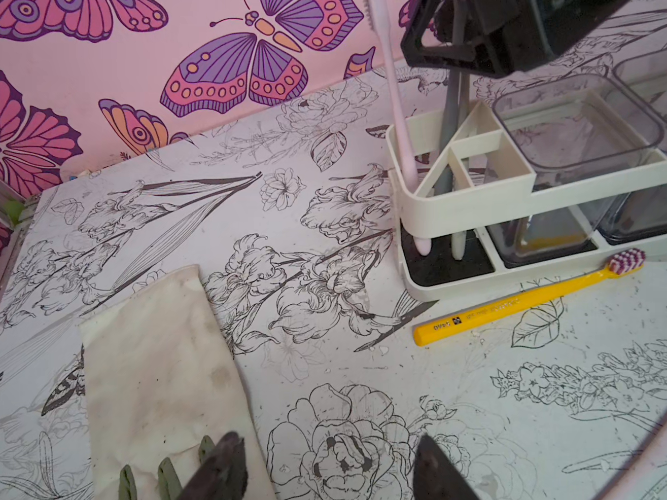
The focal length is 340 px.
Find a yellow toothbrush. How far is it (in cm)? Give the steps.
Location: (627, 260)
Edges: (414, 339), (644, 255)
Size in the image = sqrt((644 - 414)^2 + (339 - 255)^2) = 245 px
Physical size: about 18.0 cm
Distance = focal length * physical size / size in the image = 340 * 18.0 / 245 = 25.0 cm
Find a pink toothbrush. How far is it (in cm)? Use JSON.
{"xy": [407, 159], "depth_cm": 22.6}
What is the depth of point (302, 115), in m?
0.471
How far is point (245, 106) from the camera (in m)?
0.527
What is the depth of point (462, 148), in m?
0.223
